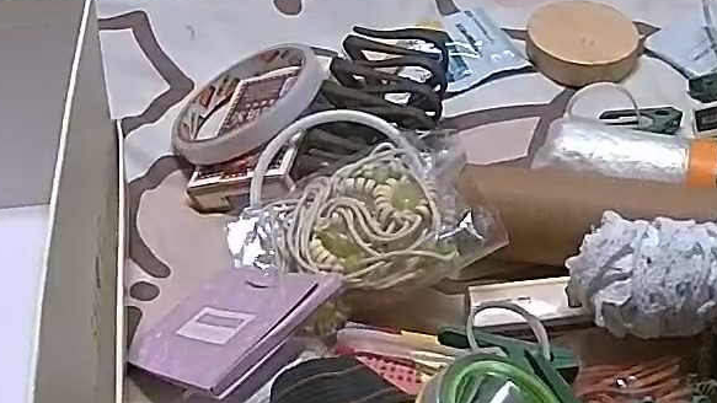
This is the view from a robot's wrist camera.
The width across the wooden disc at (581, 43) works out to 67mm.
Of the wooden disc at (581, 43) and the cardboard tube, the more remote from the camera is the wooden disc.
